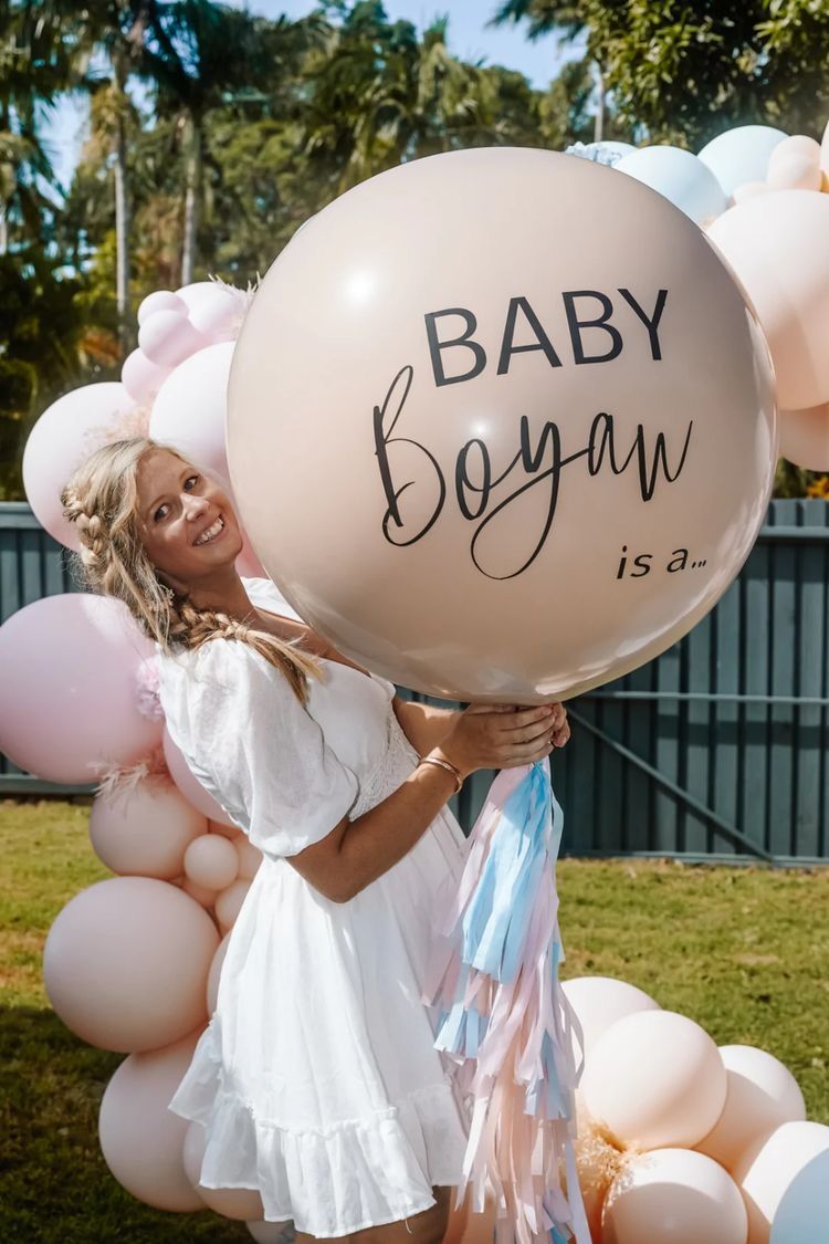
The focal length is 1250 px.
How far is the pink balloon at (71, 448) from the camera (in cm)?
257.6
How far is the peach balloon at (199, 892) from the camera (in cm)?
268.9
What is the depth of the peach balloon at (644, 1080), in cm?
226.6
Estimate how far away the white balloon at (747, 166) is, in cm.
231.8
